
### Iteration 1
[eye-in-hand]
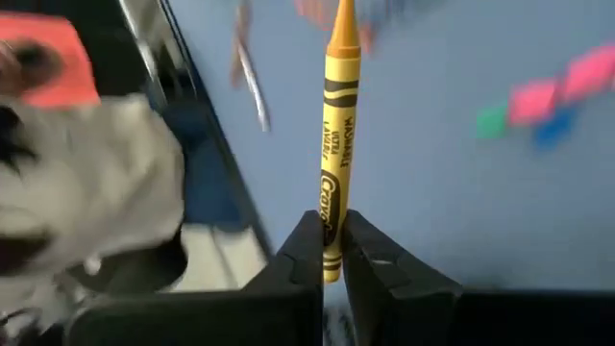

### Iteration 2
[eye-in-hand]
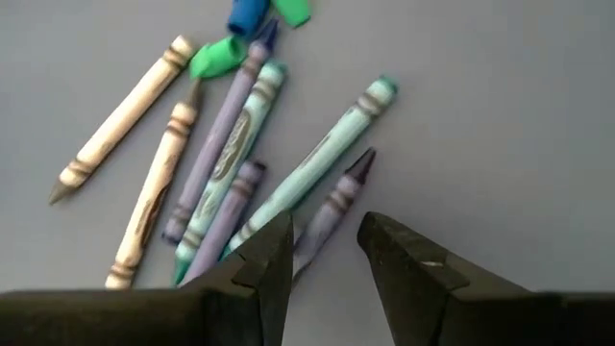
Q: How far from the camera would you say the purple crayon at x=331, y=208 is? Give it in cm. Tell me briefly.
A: The depth of the purple crayon at x=331, y=208 is 10.5cm.
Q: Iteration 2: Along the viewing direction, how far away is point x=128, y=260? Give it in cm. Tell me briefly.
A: The range from the camera to point x=128, y=260 is 12.0cm.
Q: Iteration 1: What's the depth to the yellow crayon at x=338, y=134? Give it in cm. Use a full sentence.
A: The camera sees the yellow crayon at x=338, y=134 at a depth of 8.3cm.
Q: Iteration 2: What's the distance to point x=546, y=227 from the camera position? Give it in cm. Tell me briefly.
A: The camera sees point x=546, y=227 at a depth of 9.6cm.
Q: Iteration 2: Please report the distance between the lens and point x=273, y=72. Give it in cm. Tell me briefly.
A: Point x=273, y=72 sits 11.1cm from the camera.
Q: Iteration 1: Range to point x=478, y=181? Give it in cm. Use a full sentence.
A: Judging by eye, point x=478, y=181 is 21.6cm from the camera.
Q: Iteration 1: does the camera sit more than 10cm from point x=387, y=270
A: no
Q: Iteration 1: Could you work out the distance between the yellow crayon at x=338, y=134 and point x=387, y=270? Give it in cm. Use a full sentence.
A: Going straight from the yellow crayon at x=338, y=134 to point x=387, y=270 covers 3.6cm.
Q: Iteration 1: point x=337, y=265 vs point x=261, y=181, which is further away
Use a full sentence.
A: In terms of distance to the camera, between point x=337, y=265 and point x=261, y=181 the larger belongs to point x=261, y=181.
